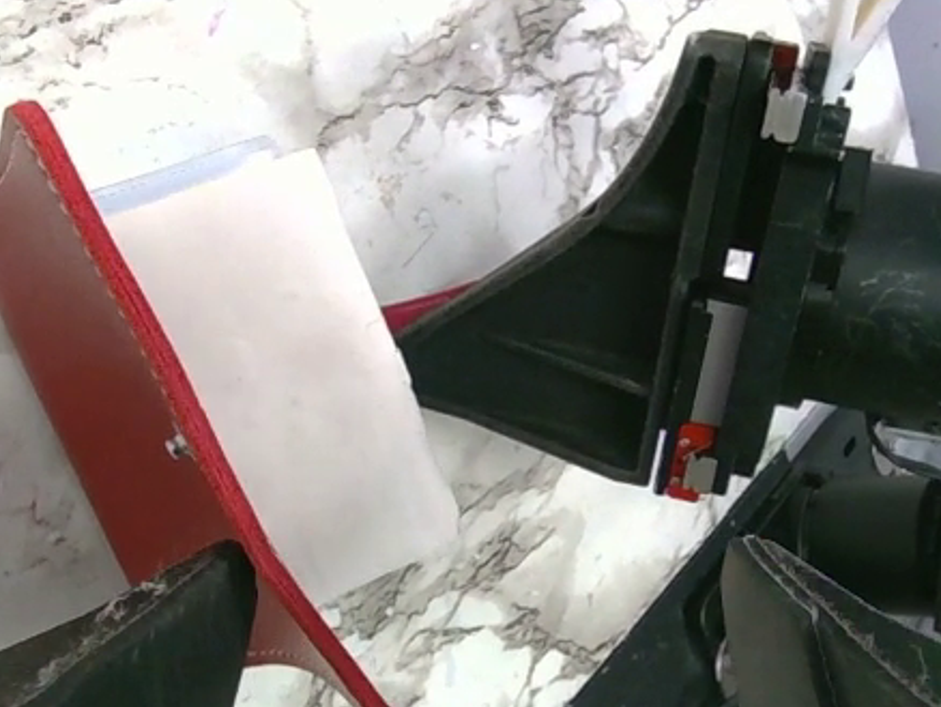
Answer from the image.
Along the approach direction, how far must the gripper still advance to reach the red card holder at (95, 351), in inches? For the fingertips to be even with the red card holder at (95, 351), the arm must advance 1.5 inches.
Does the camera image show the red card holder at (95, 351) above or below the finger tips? The red card holder at (95, 351) appears above the finger tips in the camera image.
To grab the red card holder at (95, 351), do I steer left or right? The red card holder at (95, 351) lies to the gripper's left.
